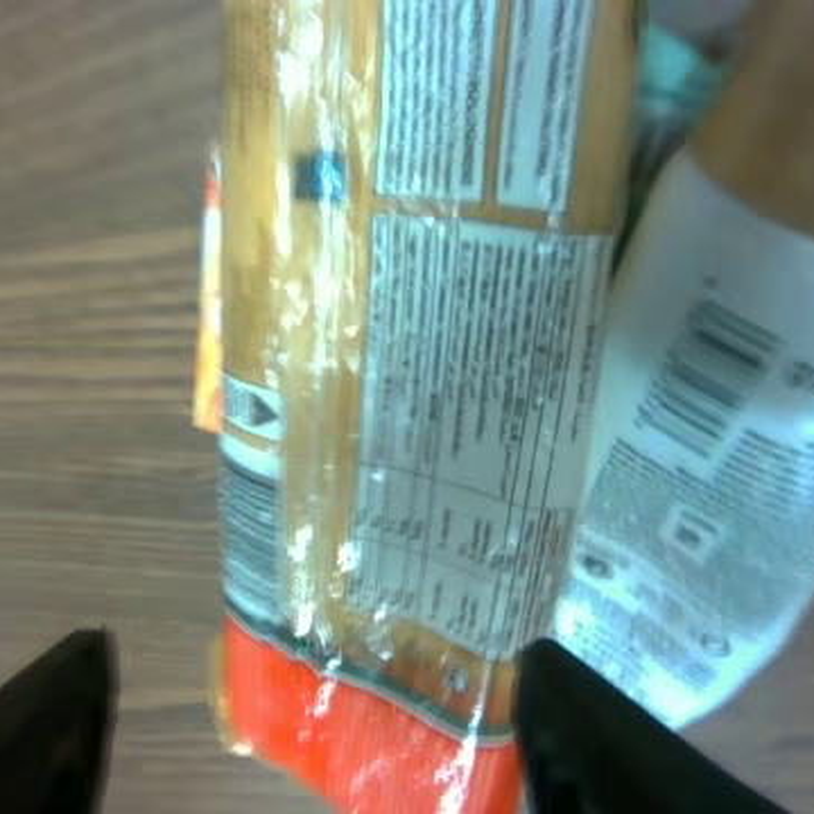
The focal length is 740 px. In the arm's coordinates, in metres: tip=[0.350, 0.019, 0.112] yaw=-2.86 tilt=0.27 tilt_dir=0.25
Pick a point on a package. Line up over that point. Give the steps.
Package: at (390, 340)
Where the gripper would land: (391, 473)
Gap right in the picture ≈ -0.002 m
Gap up in the picture ≈ 0.027 m
Picture right, in the arm's axes = (cos(yaw), sin(yaw)) = (cos(-2.86), sin(-2.86)) = (-0.961, -0.278)
Picture up, in the arm's axes = (-sin(yaw), cos(yaw)) = (0.278, -0.961)
Move = gap right × picture right + gap up × picture up = -0.002 × (-0.961, -0.278) + 0.027 × (0.278, -0.961) = (0.009, -0.025) m
Goal = tip + move = (0.350, 0.019) + (0.009, -0.025) = (0.359, -0.006) m
Length of the move = √(0.009² + (-0.025)²) = 0.027 m
Lined up to begin with (within 0.02 m)? 0.027 ≥ 0.02, so no
